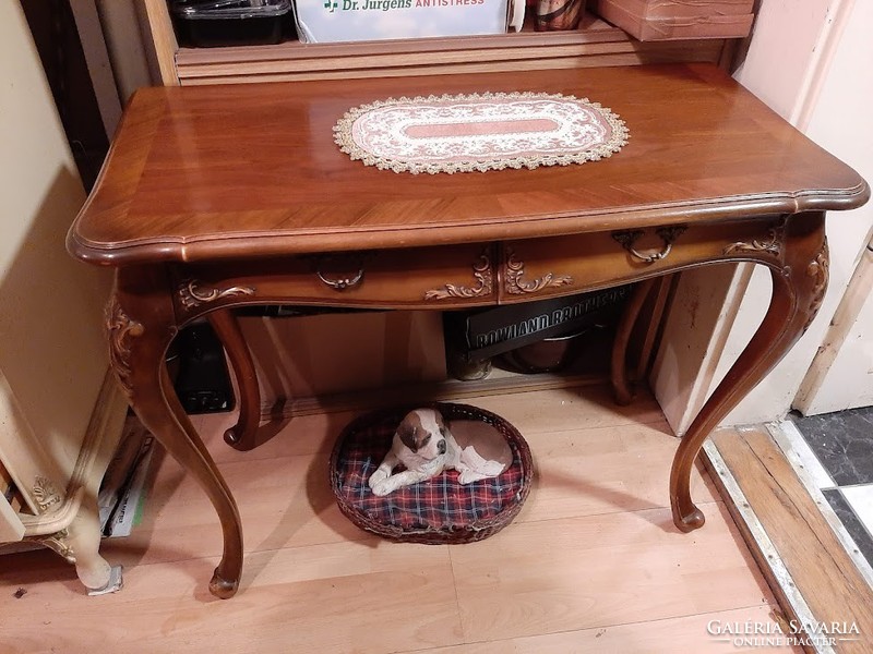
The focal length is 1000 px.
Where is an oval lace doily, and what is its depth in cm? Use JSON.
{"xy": [480, 131], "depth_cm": 154.2}
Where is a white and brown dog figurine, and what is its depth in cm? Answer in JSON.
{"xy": [440, 451], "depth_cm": 188.8}
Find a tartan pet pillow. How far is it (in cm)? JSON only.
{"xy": [433, 494], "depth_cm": 191.4}
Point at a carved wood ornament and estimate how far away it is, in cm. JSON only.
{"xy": [120, 341], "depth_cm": 138.4}
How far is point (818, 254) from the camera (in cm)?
149.3
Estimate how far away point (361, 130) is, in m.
1.54
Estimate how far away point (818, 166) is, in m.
1.45
